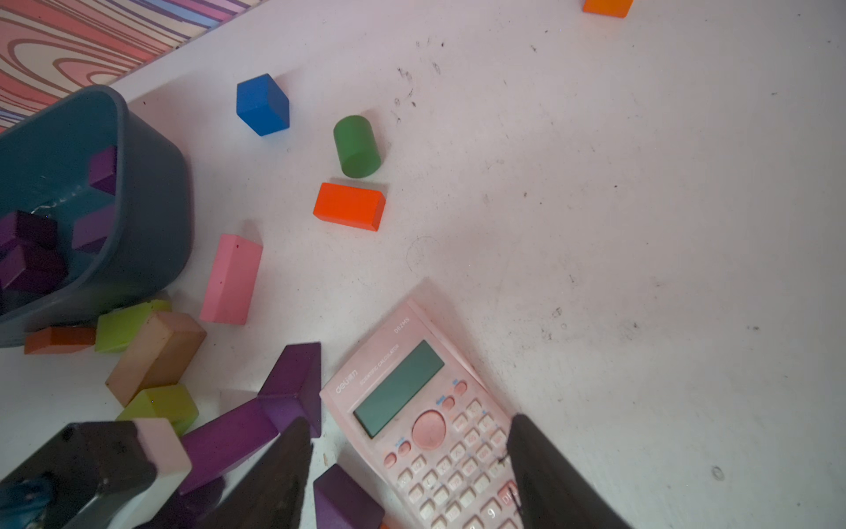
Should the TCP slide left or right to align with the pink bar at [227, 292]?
left
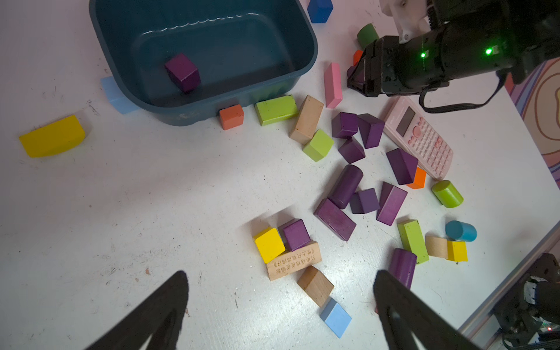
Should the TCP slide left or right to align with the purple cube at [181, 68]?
left
